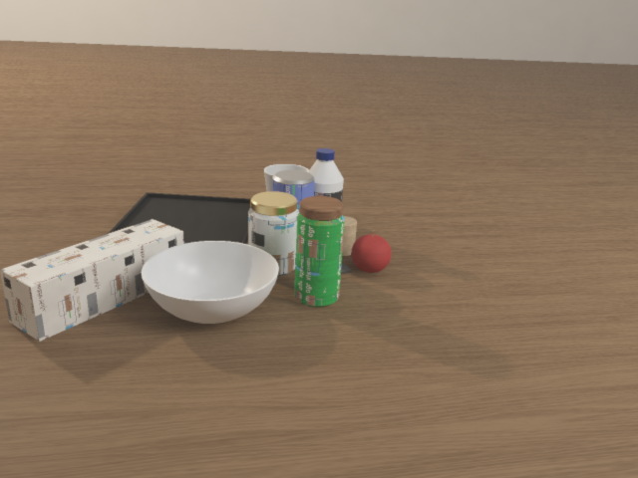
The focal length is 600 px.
Tell me if the jar at pixel (275,227) is nearer to the camera than 150 cm. Reply YES or NO. YES.
Please tell me the depth of the bowl at pixel (210,280) as seen from the camera. Tell me briefly. Approximately 84 cm.
Estimate the depth separation of pixel (272,375) relative to pixel (44,453). Answer in a sentence. It's 12 cm farther away.
What's the spatial distance between pixel (186,91) and pixel (266,268)? Tell me briefly. approx 158 cm
What depth would a depth sensor at the camera report for the box at pixel (83,279)? Tell me briefly. Somewhere near 73 cm.
